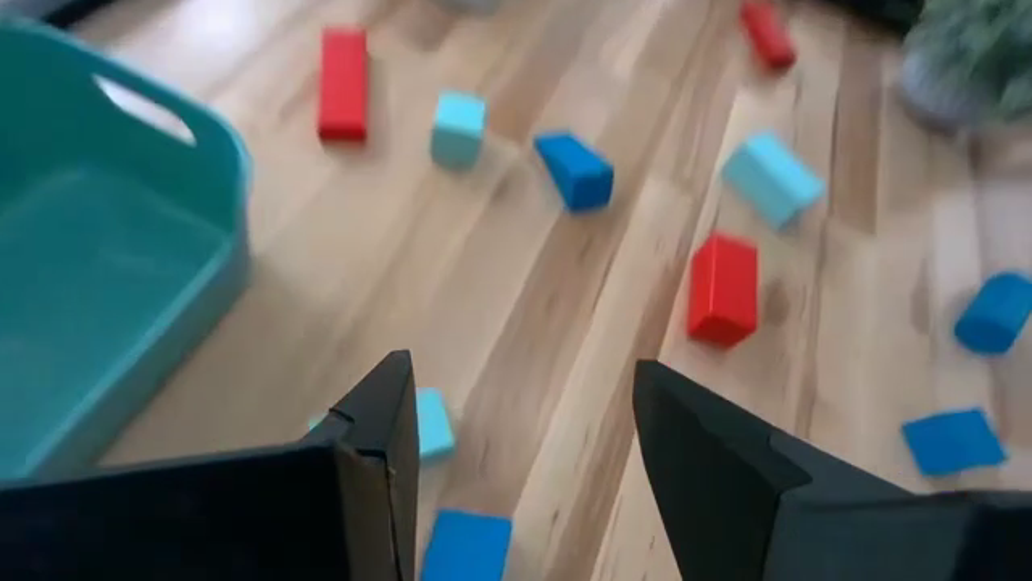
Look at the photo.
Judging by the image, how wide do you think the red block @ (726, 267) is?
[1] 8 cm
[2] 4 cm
2
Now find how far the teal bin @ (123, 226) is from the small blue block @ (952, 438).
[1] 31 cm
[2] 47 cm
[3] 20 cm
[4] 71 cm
2
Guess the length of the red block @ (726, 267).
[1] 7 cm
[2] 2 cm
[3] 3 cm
1
